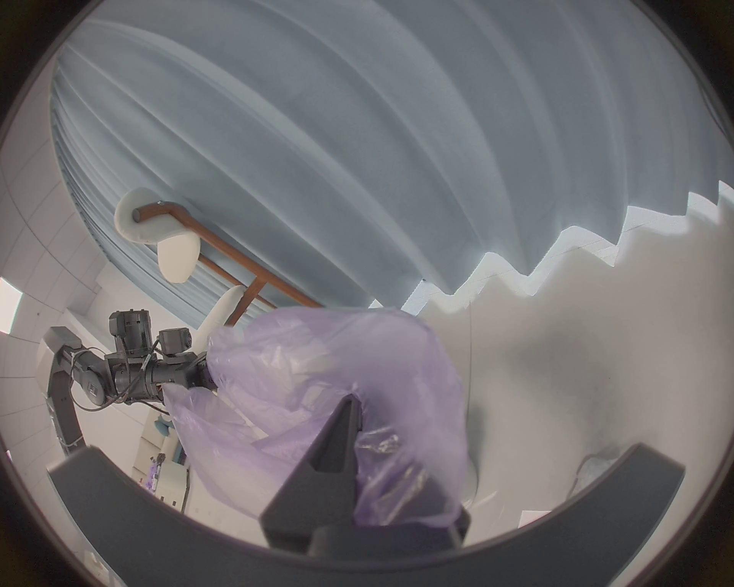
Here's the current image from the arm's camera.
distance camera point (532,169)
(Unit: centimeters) 22.2 cm.
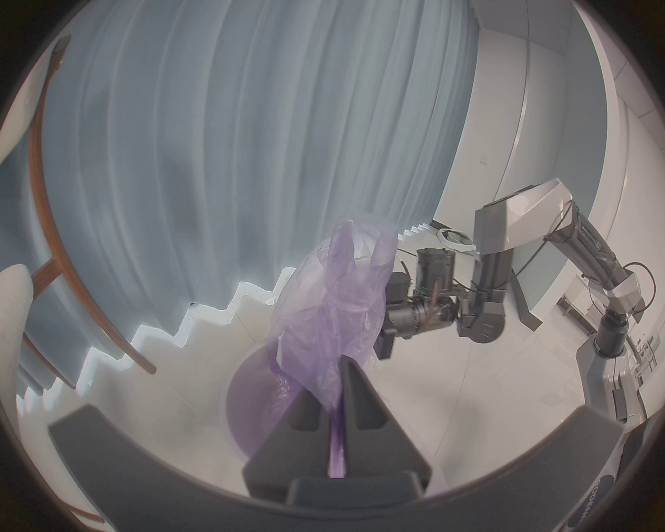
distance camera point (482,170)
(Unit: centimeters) 141.2 cm.
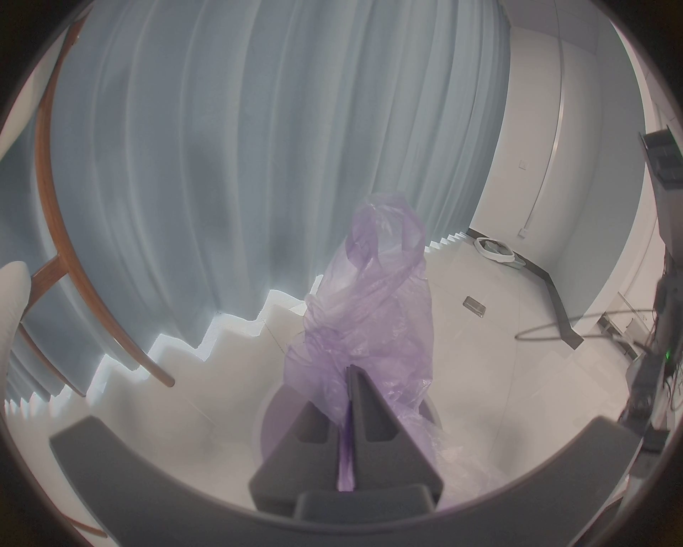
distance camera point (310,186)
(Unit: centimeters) 40.9 cm.
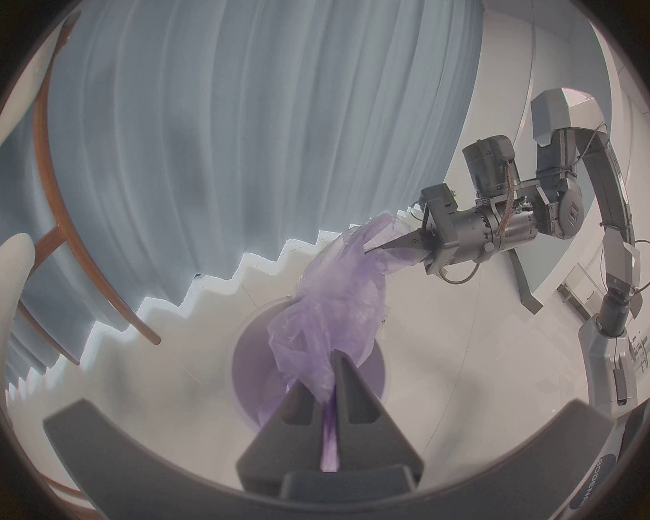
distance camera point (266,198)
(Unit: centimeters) 50.5 cm.
